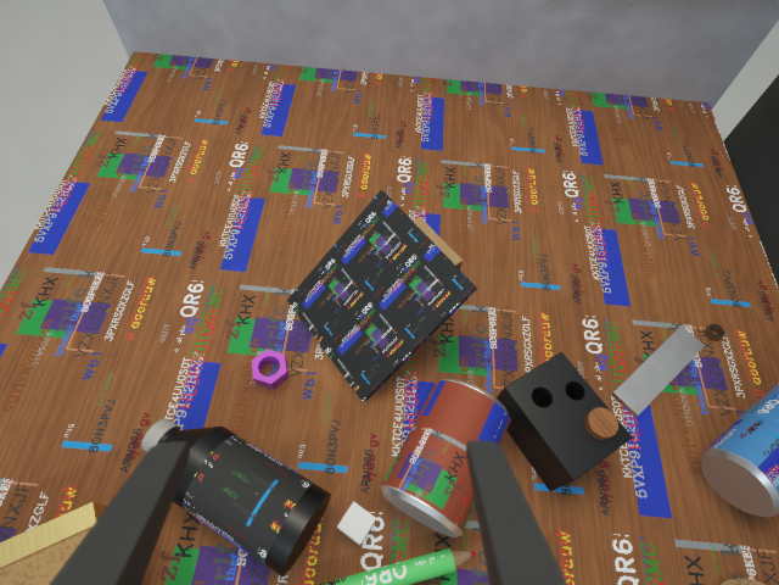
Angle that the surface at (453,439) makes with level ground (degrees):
3°
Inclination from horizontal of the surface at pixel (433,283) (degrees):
37°
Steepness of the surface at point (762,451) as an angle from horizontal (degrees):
21°
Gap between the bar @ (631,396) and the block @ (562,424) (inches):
1.9 inches
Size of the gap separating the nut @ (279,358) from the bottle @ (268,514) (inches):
2.2 inches
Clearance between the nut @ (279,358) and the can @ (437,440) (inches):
5.2 inches
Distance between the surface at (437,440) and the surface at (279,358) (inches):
7.0 inches
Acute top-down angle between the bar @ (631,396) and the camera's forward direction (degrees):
46°
